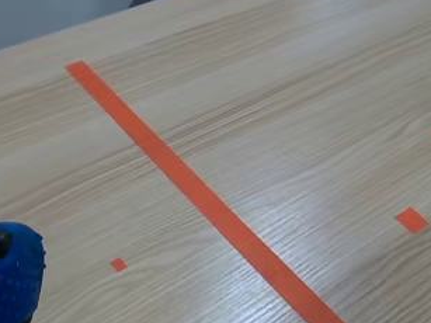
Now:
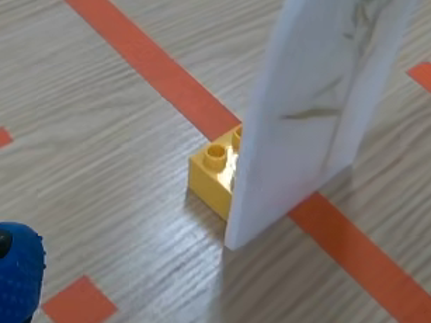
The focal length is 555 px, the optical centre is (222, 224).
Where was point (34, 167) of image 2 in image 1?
[140, 285]
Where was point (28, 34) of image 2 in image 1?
[135, 192]
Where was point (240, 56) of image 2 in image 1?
[277, 206]
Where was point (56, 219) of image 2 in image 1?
[155, 320]
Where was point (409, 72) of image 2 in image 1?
[396, 217]
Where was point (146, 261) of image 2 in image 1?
out of view
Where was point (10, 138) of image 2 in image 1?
[125, 265]
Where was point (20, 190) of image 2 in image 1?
[132, 300]
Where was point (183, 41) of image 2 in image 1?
[238, 196]
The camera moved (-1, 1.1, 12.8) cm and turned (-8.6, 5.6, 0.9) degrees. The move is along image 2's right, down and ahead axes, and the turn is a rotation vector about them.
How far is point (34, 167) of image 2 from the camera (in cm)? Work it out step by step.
Match in image 1: (140, 285)
Lens distortion: small
With the camera's turn undone = (140, 285) rotated by (8.6, -5.6, -0.9) degrees = (84, 203)
Parallax in x = 84 - 34 = 50 px
Pixels from centre = 84 - 222 = -138 px
Depth = (focal length * move right - pixels from centre * move ahead) / parallax = (555 * (-1) - (-138) * 12.8) / 50 = (-555 - (-1766.4)) / 50 = 1211.4 / 50 = 24.2 cm
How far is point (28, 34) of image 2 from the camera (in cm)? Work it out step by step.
Match in image 1: (135, 192)
Lens distortion: small
With the camera's turn undone = (135, 192) rotated by (8.6, -5.6, -0.9) degrees = (75, 107)
Parallax in y = 107 - 34 = 73 px
Pixels from centre = 107 - 224 = -117 px
Depth = (focal length * move down - pixels from centre * move ahead) / parallax = (555 * 1.1 - (-117) * 12.8) / 73 = (610.5 - (-1497.6)) / 73 = 2108.1 / 73 = 28.9 cm
